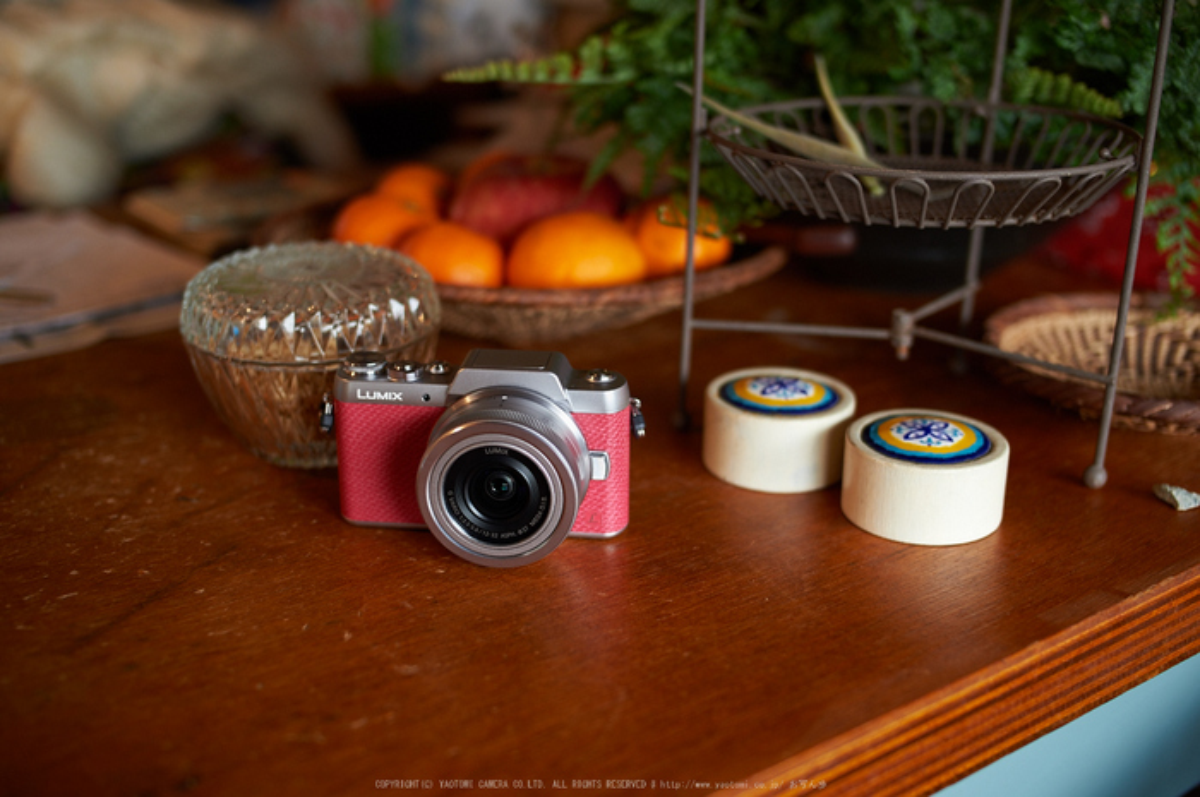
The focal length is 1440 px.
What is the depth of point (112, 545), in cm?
53.8
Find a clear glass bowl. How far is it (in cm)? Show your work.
Position in the image: (300, 335)
Edge pixels: (204, 386), (424, 269)
Span in pixels = sqrt((424 - 204)^2 + (386 - 269)^2) = 249 px
Actual span: about 9.9 cm
Depth = focal length * actual span / span in pixels = 1440 * 9.9 / 249 = 57.3 cm
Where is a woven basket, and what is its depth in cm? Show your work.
Position in the image: (547, 305)
Edge pixels: (254, 239), (768, 275)
Span in pixels = sqrt((768 - 254)^2 + (275 - 239)^2) = 515 px
Actual span: about 24.1 cm
Depth = focal length * actual span / span in pixels = 1440 * 24.1 / 515 = 67.4 cm
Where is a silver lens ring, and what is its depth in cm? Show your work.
Position in the image: (510, 456)
Edge pixels: (467, 557), (537, 395)
Span in pixels = sqrt((537 - 467)^2 + (557 - 395)^2) = 176 px
Actual span: about 6.2 cm
Depth = focal length * actual span / span in pixels = 1440 * 6.2 / 176 = 50.7 cm
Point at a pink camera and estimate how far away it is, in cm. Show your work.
Position in the image: (486, 449)
Edge pixels: (338, 436), (626, 463)
Span in pixels = sqrt((626 - 338)^2 + (463 - 436)^2) = 289 px
Actual span: about 10.3 cm
Depth = focal length * actual span / span in pixels = 1440 * 10.3 / 289 = 51.3 cm
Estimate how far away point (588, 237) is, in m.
0.688
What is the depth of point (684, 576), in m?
0.522
